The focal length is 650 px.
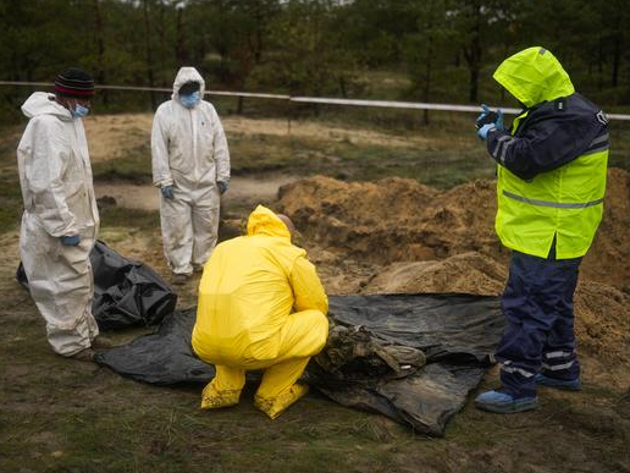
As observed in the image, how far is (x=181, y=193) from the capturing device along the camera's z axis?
621 centimetres

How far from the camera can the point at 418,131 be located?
52.2 ft

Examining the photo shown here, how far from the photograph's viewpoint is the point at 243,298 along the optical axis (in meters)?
3.31

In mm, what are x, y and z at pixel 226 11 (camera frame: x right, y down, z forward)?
(-3112, -7893, 22559)

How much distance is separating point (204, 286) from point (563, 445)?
2.03 metres

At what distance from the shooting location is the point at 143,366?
4.17m

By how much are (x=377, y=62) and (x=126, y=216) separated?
840 inches

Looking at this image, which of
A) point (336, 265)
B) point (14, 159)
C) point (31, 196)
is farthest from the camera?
point (14, 159)

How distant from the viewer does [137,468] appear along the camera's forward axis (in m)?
3.01

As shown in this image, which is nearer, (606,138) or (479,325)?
(606,138)

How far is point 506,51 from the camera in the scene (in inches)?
816

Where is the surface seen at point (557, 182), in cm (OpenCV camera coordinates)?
(128, -28, 348)

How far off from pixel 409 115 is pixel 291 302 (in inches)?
601

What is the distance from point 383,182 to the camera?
860cm

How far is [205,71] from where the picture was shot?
23.3 metres

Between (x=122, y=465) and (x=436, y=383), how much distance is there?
1.87 metres

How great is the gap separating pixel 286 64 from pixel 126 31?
16.5 ft

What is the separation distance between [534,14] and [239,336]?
2001cm

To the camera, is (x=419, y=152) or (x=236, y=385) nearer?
(x=236, y=385)

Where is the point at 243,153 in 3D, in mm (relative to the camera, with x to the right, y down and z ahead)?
(-1345, -1562, 12107)

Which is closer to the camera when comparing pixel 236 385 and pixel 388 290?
pixel 236 385

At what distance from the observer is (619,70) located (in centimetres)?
2544

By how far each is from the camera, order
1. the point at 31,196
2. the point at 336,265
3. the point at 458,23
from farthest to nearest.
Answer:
the point at 458,23 > the point at 336,265 > the point at 31,196
